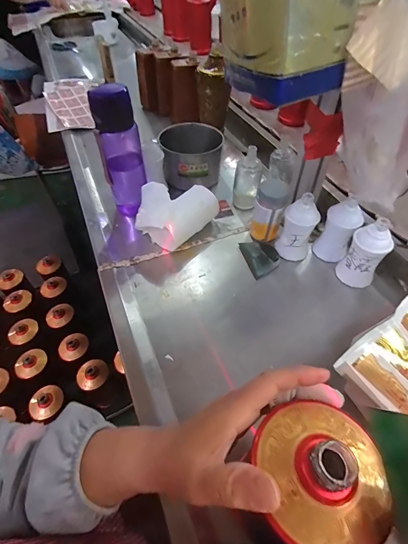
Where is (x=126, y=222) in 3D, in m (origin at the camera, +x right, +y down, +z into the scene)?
(-0.158, -0.100, 0.610)

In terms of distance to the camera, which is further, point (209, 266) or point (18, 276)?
point (18, 276)

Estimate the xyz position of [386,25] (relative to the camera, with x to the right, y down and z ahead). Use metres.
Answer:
(0.185, -0.250, 0.304)

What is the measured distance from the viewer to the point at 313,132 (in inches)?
18.14

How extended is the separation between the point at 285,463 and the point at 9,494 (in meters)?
0.24

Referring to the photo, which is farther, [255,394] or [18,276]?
[18,276]

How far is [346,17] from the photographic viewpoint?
0.30 metres

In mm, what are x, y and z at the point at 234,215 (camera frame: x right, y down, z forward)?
(65, -118, 632)

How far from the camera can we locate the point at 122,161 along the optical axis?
58.3 centimetres

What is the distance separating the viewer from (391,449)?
178mm

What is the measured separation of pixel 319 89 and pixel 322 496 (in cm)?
39.0

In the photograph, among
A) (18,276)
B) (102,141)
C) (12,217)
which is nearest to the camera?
(102,141)

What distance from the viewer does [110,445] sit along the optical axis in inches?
10.09

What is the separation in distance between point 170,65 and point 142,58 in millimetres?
174

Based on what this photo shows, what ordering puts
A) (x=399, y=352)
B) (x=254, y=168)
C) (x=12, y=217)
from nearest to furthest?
(x=399, y=352) < (x=254, y=168) < (x=12, y=217)

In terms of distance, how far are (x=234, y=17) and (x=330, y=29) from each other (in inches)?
3.98

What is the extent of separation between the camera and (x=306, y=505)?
181 mm

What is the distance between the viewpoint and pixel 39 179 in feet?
6.05

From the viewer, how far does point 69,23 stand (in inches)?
57.61

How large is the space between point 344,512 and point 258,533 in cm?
16.0

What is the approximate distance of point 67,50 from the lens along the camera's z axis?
4.531 ft

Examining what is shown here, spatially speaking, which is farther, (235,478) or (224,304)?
(224,304)

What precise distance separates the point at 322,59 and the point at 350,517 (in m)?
0.40
